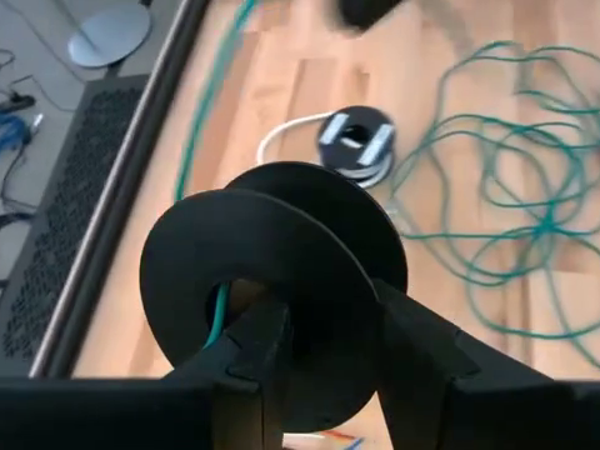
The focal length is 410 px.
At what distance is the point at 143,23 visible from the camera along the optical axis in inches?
67.51

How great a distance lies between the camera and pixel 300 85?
43.3cm

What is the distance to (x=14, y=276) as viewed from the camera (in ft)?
2.06

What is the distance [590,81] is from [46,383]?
1.512 feet

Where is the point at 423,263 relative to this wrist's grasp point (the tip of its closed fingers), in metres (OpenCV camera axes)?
(0.090, 0.011, 0.217)

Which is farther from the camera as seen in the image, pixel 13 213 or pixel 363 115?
pixel 13 213

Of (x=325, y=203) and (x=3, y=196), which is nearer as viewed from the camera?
(x=325, y=203)

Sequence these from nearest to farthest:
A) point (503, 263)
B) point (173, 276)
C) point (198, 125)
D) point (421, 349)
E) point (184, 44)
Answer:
1. point (421, 349)
2. point (173, 276)
3. point (503, 263)
4. point (198, 125)
5. point (184, 44)

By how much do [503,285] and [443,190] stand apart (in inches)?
3.64

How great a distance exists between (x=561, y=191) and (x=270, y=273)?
326 mm

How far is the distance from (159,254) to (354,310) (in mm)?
48

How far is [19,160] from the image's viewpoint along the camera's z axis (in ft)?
5.03

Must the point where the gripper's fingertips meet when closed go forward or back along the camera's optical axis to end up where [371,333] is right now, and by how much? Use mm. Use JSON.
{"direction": "back", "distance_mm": 20}

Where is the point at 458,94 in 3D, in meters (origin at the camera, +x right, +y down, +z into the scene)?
(0.152, -0.125, 0.389)

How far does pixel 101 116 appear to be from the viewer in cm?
72.7

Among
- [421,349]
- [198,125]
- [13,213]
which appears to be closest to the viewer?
[421,349]

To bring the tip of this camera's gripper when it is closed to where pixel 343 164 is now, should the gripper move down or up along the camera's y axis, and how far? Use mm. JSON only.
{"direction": "up", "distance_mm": 71}

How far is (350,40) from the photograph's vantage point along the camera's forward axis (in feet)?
1.47

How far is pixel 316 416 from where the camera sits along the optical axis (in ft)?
0.33

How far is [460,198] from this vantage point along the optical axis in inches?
13.54

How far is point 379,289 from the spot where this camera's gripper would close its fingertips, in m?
0.02

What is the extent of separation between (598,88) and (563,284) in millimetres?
193

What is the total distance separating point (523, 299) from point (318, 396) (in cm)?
26.0

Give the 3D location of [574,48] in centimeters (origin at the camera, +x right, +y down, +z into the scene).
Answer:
(26.2, -16.9, 38.5)

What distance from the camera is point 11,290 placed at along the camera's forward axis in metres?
0.62

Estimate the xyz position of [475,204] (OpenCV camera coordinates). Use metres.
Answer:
(0.147, -0.017, 0.338)

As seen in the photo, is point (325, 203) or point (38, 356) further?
point (38, 356)
